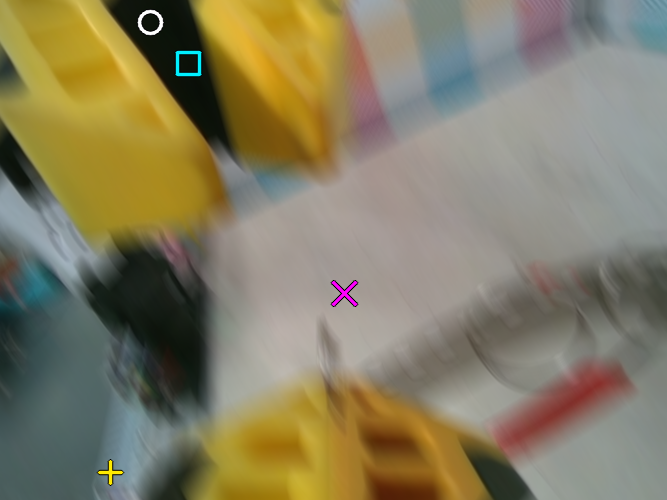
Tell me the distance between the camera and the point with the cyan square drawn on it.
12.7 cm.
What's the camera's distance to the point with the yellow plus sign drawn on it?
41.9 cm.
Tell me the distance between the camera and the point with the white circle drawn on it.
11.4 cm.
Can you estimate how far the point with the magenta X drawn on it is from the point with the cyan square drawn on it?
36.5 cm.
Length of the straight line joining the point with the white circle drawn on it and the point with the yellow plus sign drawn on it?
45.7 cm.
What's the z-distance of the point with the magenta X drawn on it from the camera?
47.0 cm.
